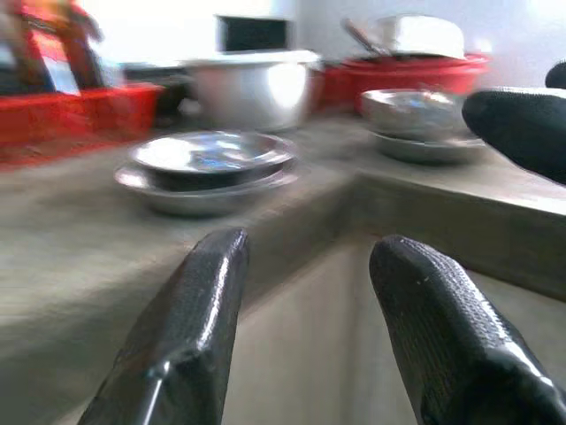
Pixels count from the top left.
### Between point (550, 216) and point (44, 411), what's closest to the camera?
Point (44, 411)

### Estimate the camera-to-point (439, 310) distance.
Around 6.5 centimeters

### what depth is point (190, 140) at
Around 40.8 centimeters

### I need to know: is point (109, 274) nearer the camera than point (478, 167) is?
Yes

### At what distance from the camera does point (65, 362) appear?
Around 21.9 centimeters

